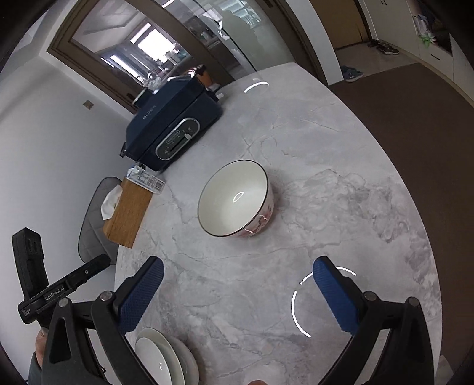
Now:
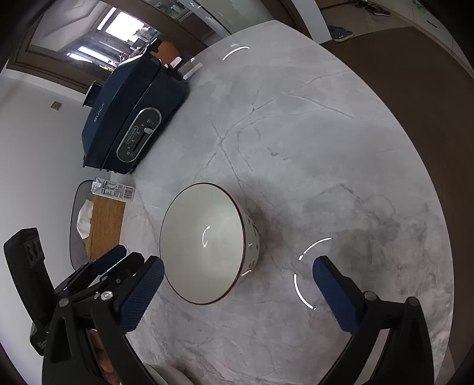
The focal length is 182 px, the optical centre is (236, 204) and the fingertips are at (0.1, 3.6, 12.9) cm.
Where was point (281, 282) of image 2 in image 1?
[288, 233]
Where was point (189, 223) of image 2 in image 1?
[224, 192]
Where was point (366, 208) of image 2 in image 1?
[345, 181]
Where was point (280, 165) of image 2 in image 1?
[290, 160]
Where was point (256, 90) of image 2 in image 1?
[275, 115]
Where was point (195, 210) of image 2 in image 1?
[231, 183]
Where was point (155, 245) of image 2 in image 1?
[181, 223]
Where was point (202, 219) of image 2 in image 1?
[236, 188]
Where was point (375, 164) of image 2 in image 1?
[352, 156]
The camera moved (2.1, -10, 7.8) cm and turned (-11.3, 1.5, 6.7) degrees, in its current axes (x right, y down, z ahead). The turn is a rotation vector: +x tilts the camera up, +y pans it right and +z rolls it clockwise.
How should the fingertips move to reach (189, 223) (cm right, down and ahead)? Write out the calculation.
Match in image 1: (224, 192)
Lens distortion: small
Corrected for the turn = (224, 192) rotated by (11.3, -1.5, -6.7) degrees = (215, 157)
Disparity in y = 157 - 223 = -66 px
Pixels from centre = 157 - 204 = -47 px
Depth = (focal length * move down - pixels from centre * move ahead) / disparity = (182 * (-10) - (-47) * 7.8) / (-66) = (-1820 - (-366.6)) / (-66) = -1453.4 / (-66) = 22.0 cm
Right of the camera: about -5.8 cm
Down from the camera: about 2.4 cm
Offset = (right, down, depth) - fingertips = (-5.8, 2.4, 22.0) - (0.1, 3.6, 12.9) = (-5.9, -1.2, 9.1) cm
Between the fingers? no
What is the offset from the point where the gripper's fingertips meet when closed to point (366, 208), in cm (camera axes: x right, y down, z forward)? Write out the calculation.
Match in image 1: (345, 181)
Lens distortion: too large to triangulate
Depth by eye: about 14.4 cm
Right of the camera: about 12.7 cm
Down from the camera: about 0.4 cm
Offset = (right, down, depth) - fingertips = (12.7, 0.4, 14.4) - (0.1, 3.6, 12.9) = (12.6, -3.2, 1.5) cm
Between the fingers? no
